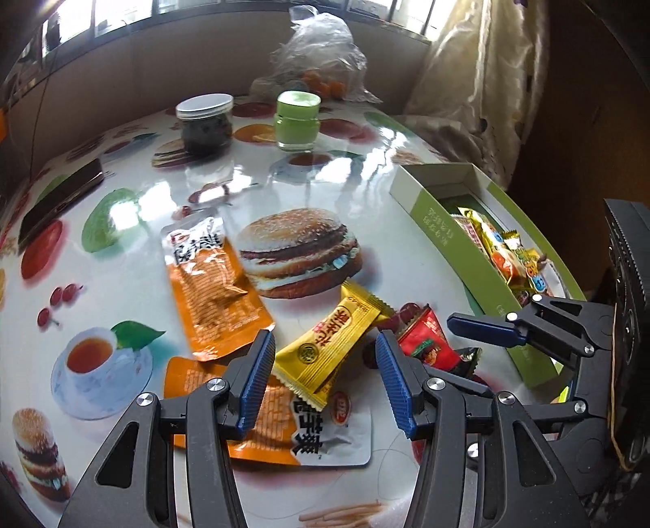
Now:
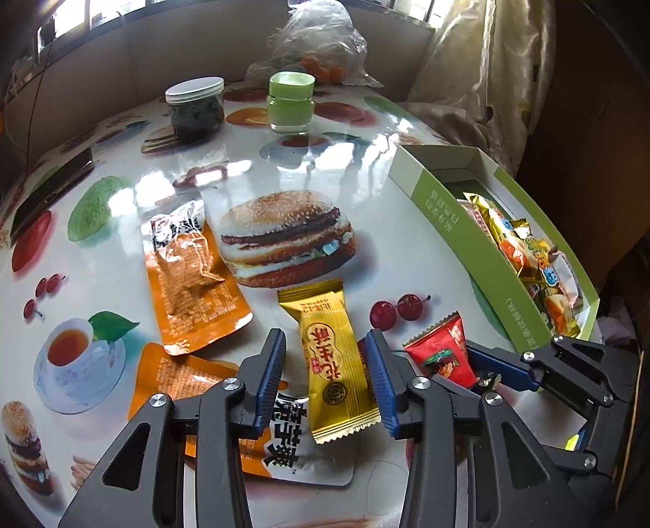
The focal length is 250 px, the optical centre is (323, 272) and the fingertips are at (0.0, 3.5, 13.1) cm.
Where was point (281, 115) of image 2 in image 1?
[288, 134]
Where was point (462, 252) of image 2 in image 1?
[457, 264]
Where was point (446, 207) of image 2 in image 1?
[442, 224]
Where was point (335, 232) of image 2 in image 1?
[343, 248]
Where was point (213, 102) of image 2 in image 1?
[222, 119]
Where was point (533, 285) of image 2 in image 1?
[522, 292]
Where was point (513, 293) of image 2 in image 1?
[503, 300]
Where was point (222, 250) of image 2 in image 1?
[242, 264]
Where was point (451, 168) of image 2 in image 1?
[447, 184]
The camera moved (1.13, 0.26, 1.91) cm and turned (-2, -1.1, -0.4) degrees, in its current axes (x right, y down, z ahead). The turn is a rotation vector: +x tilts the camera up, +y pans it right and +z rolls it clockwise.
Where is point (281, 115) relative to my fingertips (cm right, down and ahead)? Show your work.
Match in image 1: (288, 134)
Lens distortion: too large to triangulate
Depth by eye ≈ 22.9 cm
Right of the camera ≈ -4.5 cm
Down from the camera ≈ -17.0 cm
From the fingertips = (right, down, depth) - fingertips = (-4.5, -17.0, 22.9) - (0.0, 3.5, 13.1) = (-4.5, -20.5, 9.8) cm
Between the fingers? no
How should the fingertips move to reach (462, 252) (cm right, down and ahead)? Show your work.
Match in image 1: (457, 264)
Lens distortion: too large to triangulate
Depth by eye ≈ 17.5 cm
Right of the camera ≈ 11.0 cm
Down from the camera ≈ -1.6 cm
From the fingertips = (right, down, depth) - fingertips = (11.0, -1.6, 17.5) - (0.0, 3.5, 13.1) = (11.0, -5.1, 4.4) cm
Between the fingers? no
